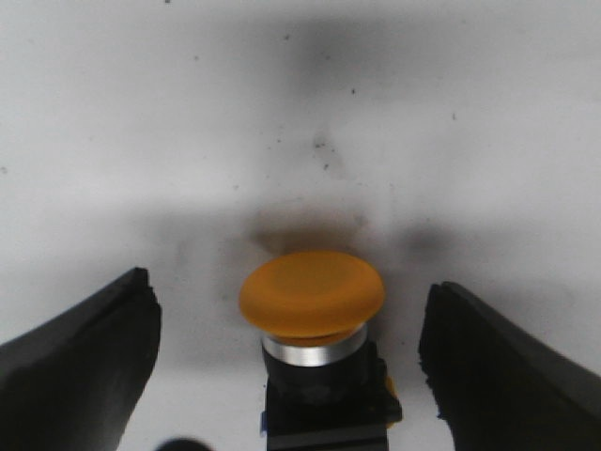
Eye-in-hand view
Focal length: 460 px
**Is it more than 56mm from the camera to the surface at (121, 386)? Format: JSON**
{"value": true}

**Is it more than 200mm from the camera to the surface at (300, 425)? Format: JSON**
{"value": false}

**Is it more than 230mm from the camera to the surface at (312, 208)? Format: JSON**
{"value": false}

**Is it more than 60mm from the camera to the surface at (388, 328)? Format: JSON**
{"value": true}

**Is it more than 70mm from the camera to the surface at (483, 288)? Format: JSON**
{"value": true}

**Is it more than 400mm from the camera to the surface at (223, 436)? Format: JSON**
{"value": false}

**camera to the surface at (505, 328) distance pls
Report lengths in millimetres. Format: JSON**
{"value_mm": 92}

